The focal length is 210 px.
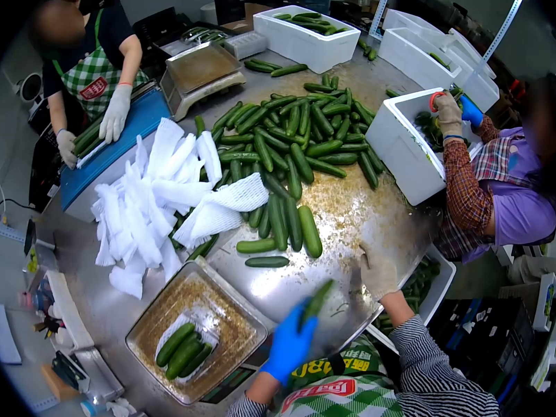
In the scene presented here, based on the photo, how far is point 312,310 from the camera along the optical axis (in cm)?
34.4

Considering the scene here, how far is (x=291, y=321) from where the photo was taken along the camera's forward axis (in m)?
0.32

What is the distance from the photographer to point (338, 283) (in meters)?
0.53

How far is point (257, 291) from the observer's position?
0.53m

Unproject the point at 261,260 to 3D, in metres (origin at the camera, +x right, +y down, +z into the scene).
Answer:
(-0.042, 0.131, 0.531)

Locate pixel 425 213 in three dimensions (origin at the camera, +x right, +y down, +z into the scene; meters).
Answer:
(0.503, 0.015, 0.604)

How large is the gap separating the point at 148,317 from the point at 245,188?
1.363ft

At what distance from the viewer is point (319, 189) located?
615 mm

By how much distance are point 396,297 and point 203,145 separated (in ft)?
2.08

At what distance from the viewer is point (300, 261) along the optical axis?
0.55 metres

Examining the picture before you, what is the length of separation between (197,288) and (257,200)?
26.6cm

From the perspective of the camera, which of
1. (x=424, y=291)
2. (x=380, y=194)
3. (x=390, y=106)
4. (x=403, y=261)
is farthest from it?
(x=424, y=291)

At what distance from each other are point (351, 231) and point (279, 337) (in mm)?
373

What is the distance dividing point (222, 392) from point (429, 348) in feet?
1.66

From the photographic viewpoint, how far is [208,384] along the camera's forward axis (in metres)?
0.34

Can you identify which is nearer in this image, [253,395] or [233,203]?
[253,395]

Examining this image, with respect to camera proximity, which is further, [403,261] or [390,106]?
[403,261]

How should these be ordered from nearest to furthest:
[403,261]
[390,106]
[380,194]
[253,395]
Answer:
[253,395] < [390,106] < [403,261] < [380,194]

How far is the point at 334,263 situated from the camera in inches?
21.52

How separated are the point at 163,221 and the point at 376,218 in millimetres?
581

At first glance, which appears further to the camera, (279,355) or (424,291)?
(424,291)

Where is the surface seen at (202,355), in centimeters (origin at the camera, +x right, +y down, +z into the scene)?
(-16.2, 30.4, 34.6)

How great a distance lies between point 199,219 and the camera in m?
0.51
